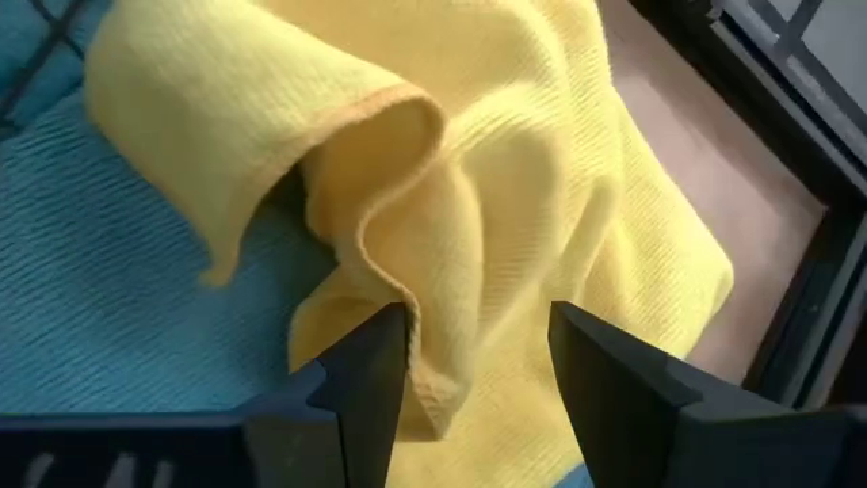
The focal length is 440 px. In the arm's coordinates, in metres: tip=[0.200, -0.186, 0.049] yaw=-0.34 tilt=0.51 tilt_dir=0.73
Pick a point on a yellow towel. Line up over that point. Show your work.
Yellow towel: pixel (515, 178)
Spot straight below the gripper: (477, 319)
Offset right in the image ≈ 0.011 m
Offset up in the image ≈ 0.038 m
Image right, in the arm's axes = (cos(yaw), sin(yaw)) = (cos(-0.34), sin(-0.34)) = (0.943, -0.333)
Image up, in the arm's axes = (-sin(yaw), cos(yaw)) = (0.333, 0.943)
Move = offset right × image right + offset up × image up = 0.011 × (0.943, -0.333) + 0.038 × (0.333, 0.943) = (0.023, 0.032) m
Goal = tip + move = (0.200, -0.186) + (0.023, 0.032) = (0.223, -0.154) m
Distance to move = √(0.023² + 0.032²) = 0.039 m
Lined up before moving (within 0.02 m)? 0.039 ≥ 0.02, so no
